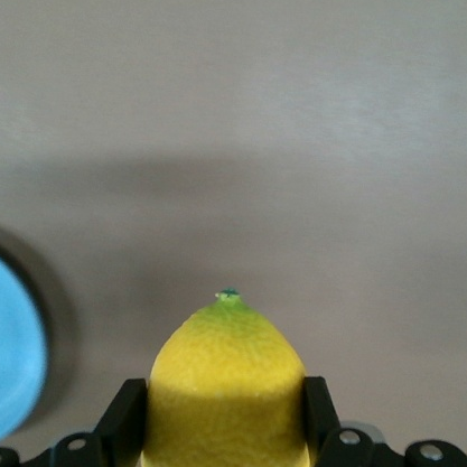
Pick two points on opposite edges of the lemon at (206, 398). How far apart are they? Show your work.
Real size ≈ 4.9 cm
Edge pixels: (148, 398), (301, 398)
Apparent size = 301 - 148 = 153 px
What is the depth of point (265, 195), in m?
0.325
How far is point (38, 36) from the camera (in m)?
0.307
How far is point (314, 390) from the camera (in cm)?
14.2
